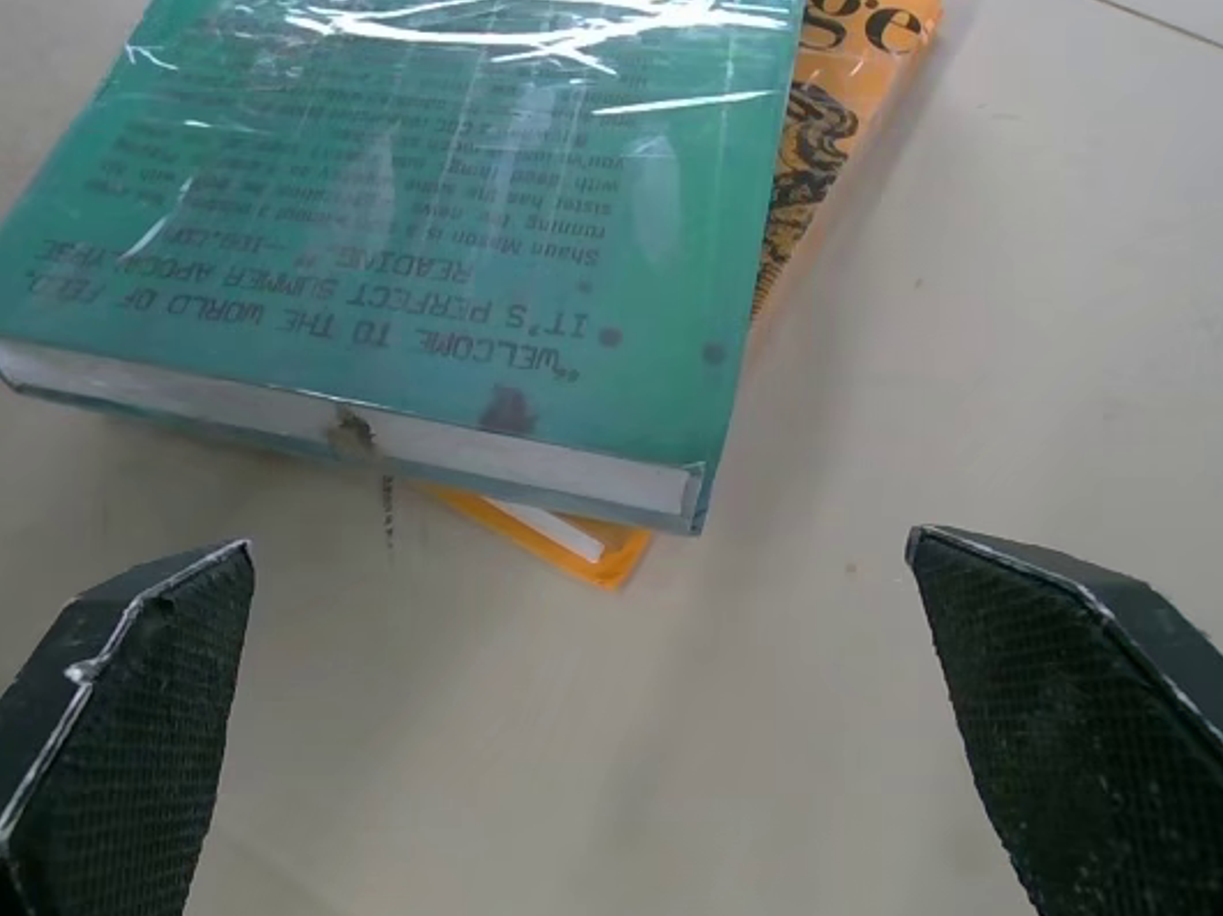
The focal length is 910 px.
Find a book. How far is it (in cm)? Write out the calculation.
Location: (402, 201)
Edge pixels: (93, 100), (763, 223)
Span in pixels = sqrt((763 - 93)^2 + (223 - 100)^2) = 681 px
Real span: about 13.7 cm
Distance = focal length * real span / span in pixels = 910 * 13.7 / 681 = 18.3 cm
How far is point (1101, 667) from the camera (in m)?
0.070
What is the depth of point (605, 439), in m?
0.149
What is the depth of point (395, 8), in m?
0.193
